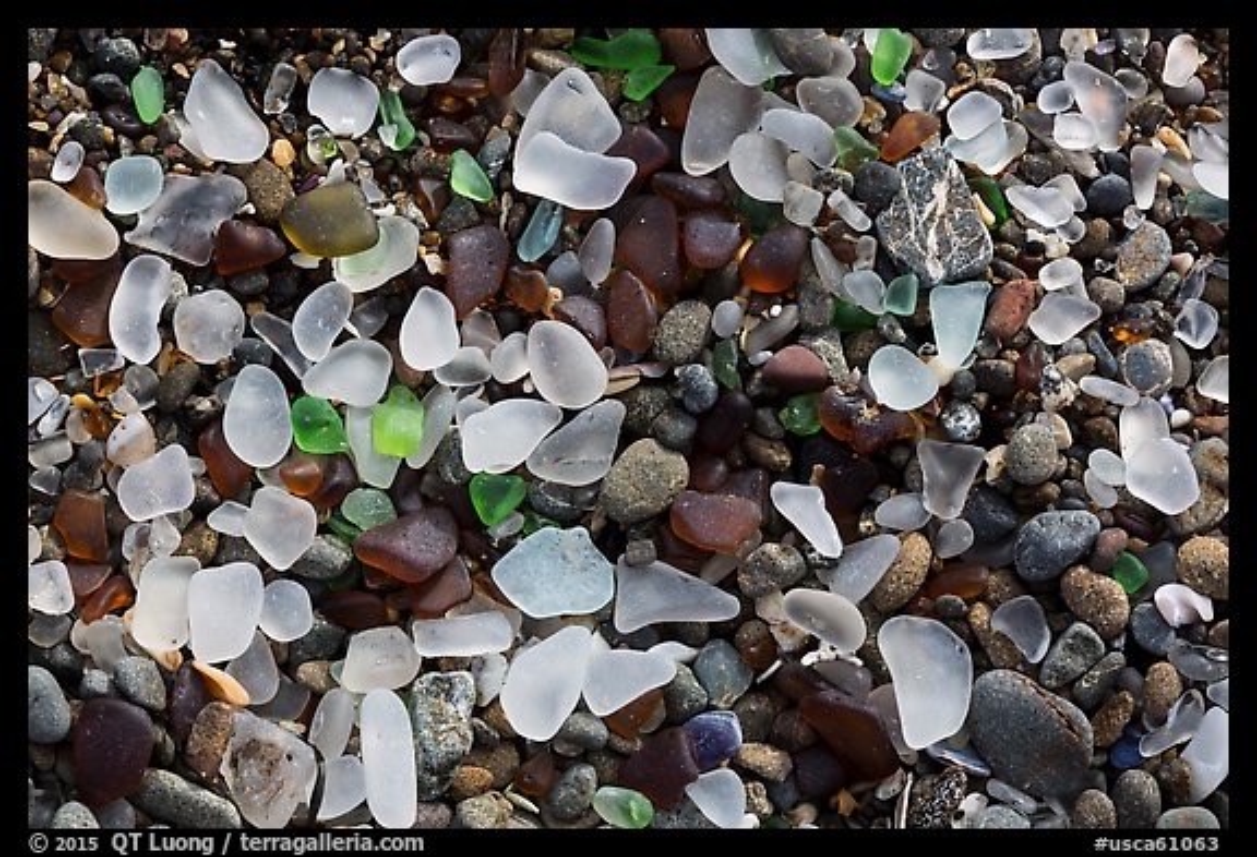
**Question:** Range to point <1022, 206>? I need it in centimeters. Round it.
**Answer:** 38 centimetres or so.

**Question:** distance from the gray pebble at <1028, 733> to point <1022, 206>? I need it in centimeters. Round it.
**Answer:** 9 centimetres

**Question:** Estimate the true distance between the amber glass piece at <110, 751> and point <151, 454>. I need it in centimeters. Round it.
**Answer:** Estimated: 5 centimetres.

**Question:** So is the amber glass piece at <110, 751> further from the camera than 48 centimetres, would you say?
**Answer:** No.

